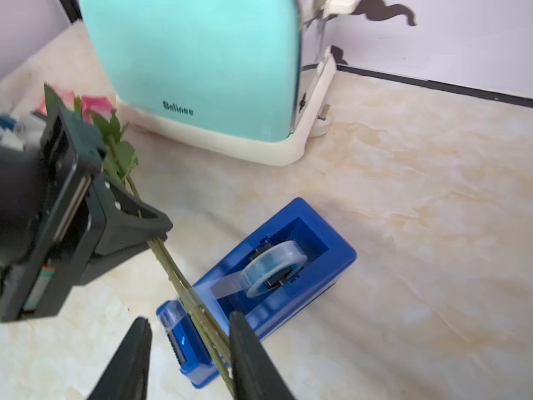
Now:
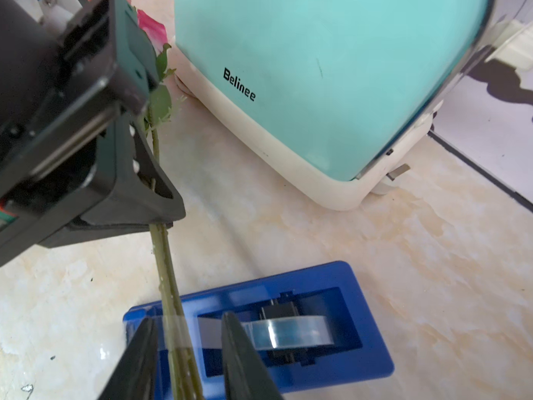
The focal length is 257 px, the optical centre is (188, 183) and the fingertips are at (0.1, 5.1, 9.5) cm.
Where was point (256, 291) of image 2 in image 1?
[243, 249]
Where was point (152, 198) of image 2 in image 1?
[139, 221]
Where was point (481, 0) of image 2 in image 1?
out of view
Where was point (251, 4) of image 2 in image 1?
[158, 52]
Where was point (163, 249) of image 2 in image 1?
[163, 254]
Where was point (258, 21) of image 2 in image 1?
[168, 62]
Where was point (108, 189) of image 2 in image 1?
[103, 225]
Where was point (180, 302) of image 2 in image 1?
[190, 282]
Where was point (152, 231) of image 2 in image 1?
[151, 246]
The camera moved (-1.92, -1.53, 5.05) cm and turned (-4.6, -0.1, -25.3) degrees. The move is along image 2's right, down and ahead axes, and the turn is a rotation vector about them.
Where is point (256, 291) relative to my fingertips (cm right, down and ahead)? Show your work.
In image 1: (243, 249)
Lens distortion: small
Without the rotation = (243, 249) rotated by (4.6, 0.1, 25.3) degrees = (214, 245)
Shift in y = 245 - 291 = -46 px
Pixels from centre = 245 - 183 = 62 px
Depth = (focal length × move down - pixels from centre × move ahead) / shift = (257 × (-1.53) - 62 × 5.05) / (-46) = (-393.21 - 313.1) / (-46) = -706.31 / (-46) = 15.4 cm
Right of the camera ≈ 4.0 cm
Down from the camera ≈ 6.0 cm
From the fingertips = (right, down, depth) - fingertips = (4.0, 6.0, 15.4) - (0.1, 5.1, 9.5) = (3.9, 0.9, 5.9) cm
Between the fingers? no
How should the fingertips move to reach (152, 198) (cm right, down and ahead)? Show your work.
In image 1: (139, 221)
Lens distortion: small, but non-square pixels can throw off triangulation
Estimated depth ≈ 11.8 cm
Right of the camera = (x - centre x) × depth / focal length = (152 - 188) × 11.8 / 257 = -1.7 cm
Down from the camera = (y - centre y) × depth / focal length = (198 - 183) × 11.8 / 257 = 0.7 cm
From the fingertips = (right, down, depth) - fingertips = (-1.7, 0.7, 11.8) - (0.1, 5.1, 9.5) = (-1.8, -4.4, 2.3) cm
Between the fingers? no
